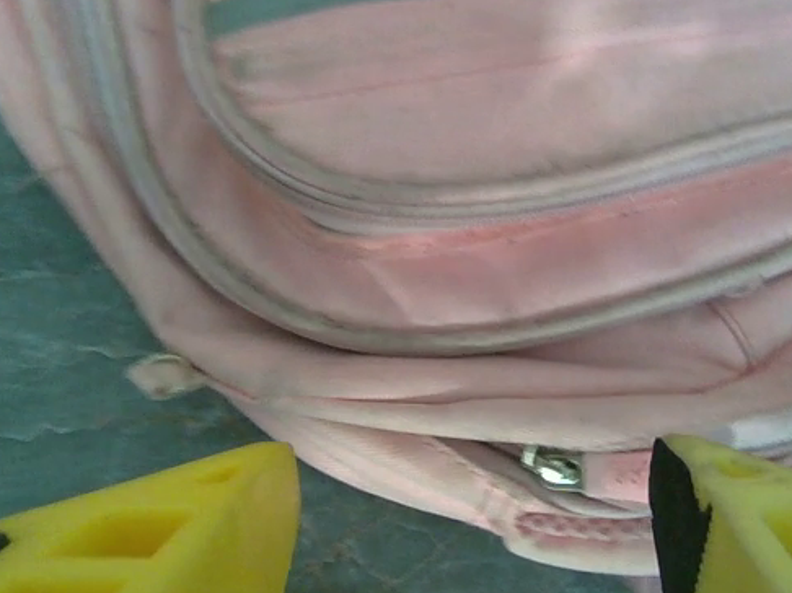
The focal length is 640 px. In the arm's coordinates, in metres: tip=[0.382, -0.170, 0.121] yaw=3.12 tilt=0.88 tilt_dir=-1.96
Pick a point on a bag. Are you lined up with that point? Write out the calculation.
Bag: at (509, 163)
Going straight down, the gripper lands at: (343, 471)
Offset right in the image ≈ 0.024 m
Offset up in the image ≈ 0.069 m
Image right, in the arm's axes = (cos(yaw), sin(yaw)) = (cos(3.12), sin(3.12)) = (-1.000, 0.022)
Image up, in the arm's axes = (-sin(yaw), cos(yaw)) = (-0.022, -1.000)
Move = offset right * image right + offset up * image up = 0.024 * (-1.000, 0.022) + 0.069 * (-0.022, -1.000) = (-0.026, -0.068) m
New position = tip + move = (0.382, -0.170) + (-0.026, -0.068) = (0.356, -0.238) m
Distance to move = sqrt((-0.026)^2 + (-0.068)^2) = 0.073 m
Lined up (within 0.02 m)? 0.073 >= 0.02, so no
